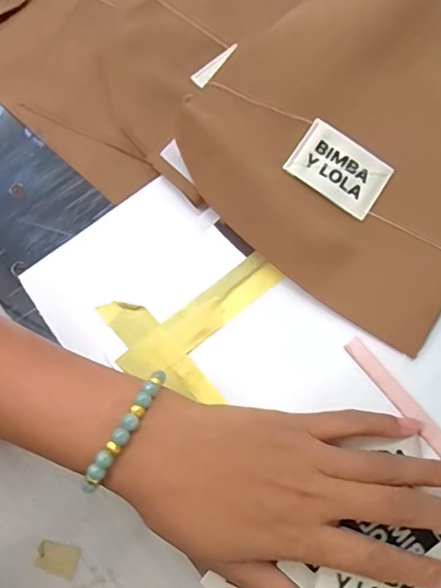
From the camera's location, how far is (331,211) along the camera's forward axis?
0.315 m

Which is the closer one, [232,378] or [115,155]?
[232,378]

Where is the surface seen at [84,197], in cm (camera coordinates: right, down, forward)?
(-8.6, -6.0, 33.6)

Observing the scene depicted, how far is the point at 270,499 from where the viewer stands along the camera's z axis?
23.3 cm

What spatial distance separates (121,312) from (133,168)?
9.5cm

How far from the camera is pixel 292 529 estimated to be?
22.9cm

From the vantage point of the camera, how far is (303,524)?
0.754 feet

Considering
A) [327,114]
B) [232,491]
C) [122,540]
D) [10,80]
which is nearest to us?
[232,491]

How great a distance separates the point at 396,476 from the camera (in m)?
0.237

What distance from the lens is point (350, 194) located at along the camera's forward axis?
316 mm

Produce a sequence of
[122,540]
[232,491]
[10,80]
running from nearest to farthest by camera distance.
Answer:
[232,491] → [122,540] → [10,80]

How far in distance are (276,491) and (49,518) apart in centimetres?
14.5

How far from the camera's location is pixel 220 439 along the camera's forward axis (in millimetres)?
243

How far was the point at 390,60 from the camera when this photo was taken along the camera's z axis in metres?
0.339

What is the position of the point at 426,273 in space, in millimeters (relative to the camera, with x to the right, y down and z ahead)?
(124, -12, 300)

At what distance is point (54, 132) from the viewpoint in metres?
0.349

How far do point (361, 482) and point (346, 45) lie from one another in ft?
0.889

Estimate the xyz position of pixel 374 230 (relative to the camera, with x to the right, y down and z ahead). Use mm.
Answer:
(95, -38, 312)

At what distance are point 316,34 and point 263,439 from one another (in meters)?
0.257

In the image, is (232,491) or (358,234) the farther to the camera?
(358,234)

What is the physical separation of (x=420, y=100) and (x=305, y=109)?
0.076 meters

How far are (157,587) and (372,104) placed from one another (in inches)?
12.66

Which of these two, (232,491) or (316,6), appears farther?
(316,6)
